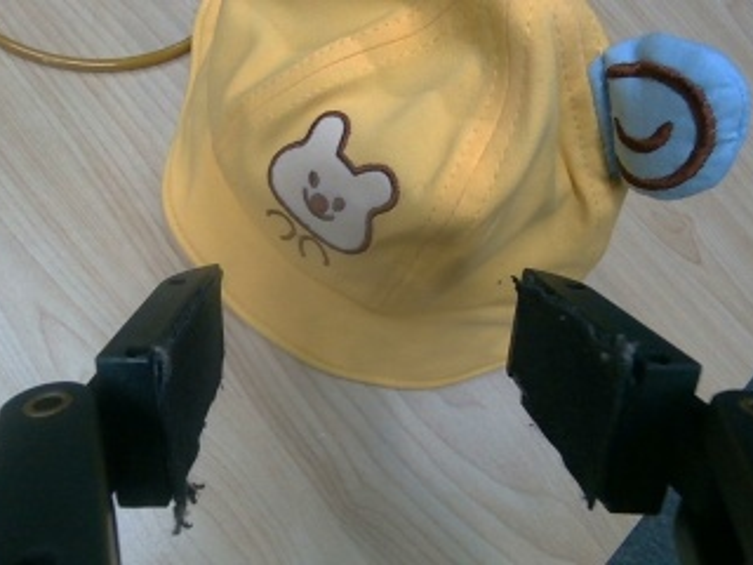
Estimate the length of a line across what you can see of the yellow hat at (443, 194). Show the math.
Real span ~ 17.6 cm
Edges: (165, 194), (622, 194)
Span in pixels = 622 - 165 = 457 px
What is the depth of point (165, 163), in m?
0.237
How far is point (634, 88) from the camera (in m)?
0.131
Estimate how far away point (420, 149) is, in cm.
14.9
